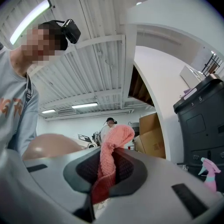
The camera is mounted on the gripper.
Operator: In this image, is the surface at (128, 135) over 0.2ft away from the camera? Return JSON.
Robot: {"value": true}
Operator: In this image, is the cloth at (112, 151) over 0.2ft away from the camera? Return JSON.
Robot: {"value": true}
Operator: In this image, is the surface at (107, 100) over 14ft away from the camera? Return JSON.
Robot: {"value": false}
Operator: In this image, is the surface at (87, 112) over 29ft away from the camera? Return JSON.
Robot: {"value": false}
Operator: In this image, is the surface at (58, 79) over 3ft away from the camera? Return JSON.
Robot: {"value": true}
Operator: In this image, is the surface at (108, 99) over 20ft away from the camera? Return JSON.
Robot: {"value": false}
Operator: closer to camera: the surface at (150, 91) or the surface at (64, 129)? Return JSON.
Robot: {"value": "surface at (150, 91)"}
